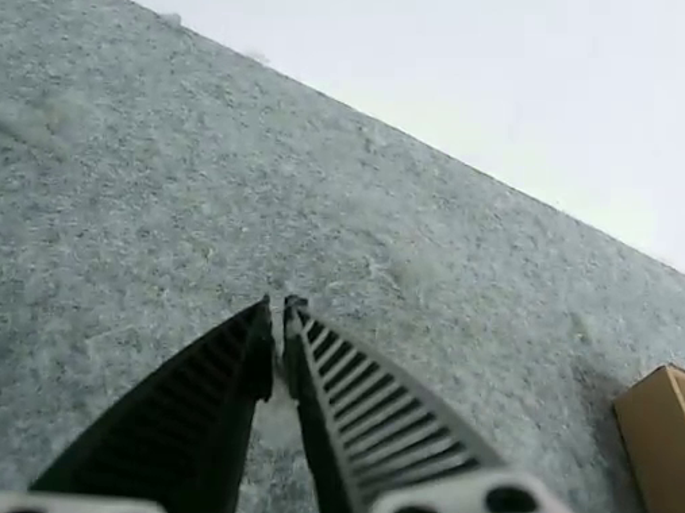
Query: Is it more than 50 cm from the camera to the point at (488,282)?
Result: no
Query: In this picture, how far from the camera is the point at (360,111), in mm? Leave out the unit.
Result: 457
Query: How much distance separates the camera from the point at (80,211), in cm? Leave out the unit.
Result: 25
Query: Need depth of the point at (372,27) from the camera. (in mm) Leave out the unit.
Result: 416
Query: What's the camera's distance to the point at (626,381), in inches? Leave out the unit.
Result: 16
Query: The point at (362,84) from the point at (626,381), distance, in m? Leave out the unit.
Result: 0.26
